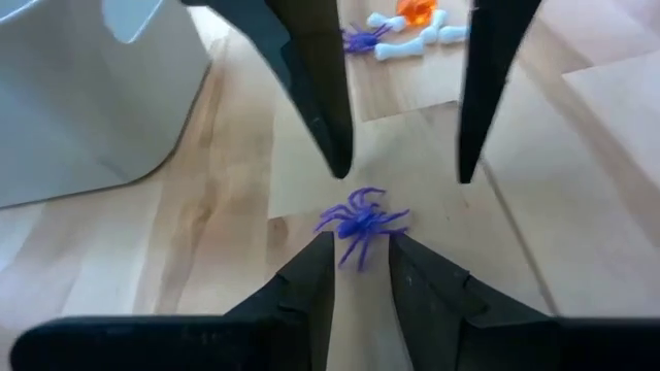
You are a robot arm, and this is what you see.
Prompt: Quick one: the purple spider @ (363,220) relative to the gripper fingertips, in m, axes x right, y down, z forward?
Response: (0.001, -0.008, 0.012)

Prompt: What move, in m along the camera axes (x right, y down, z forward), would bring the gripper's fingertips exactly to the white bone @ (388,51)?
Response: (0.019, -0.093, 0.069)

